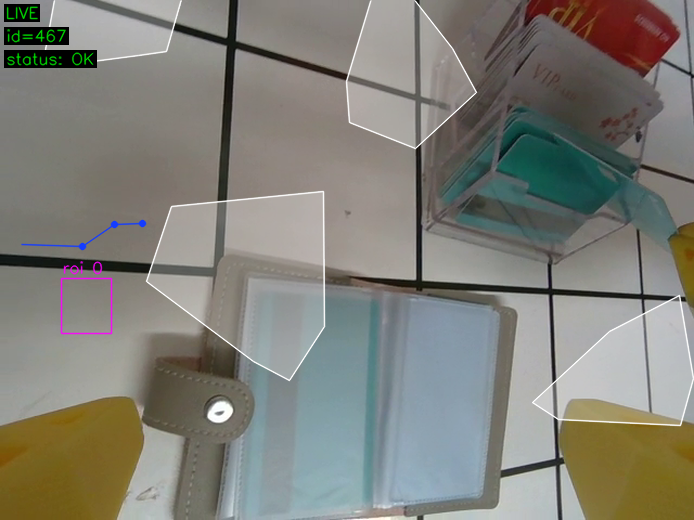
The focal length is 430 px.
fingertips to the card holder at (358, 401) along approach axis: 7.0 centimeters
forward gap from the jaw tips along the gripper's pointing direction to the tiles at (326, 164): 13.1 centimeters
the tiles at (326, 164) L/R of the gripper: left
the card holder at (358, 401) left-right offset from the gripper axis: 0.4 centimeters right
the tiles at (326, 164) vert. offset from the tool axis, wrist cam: 2.4 centimeters up
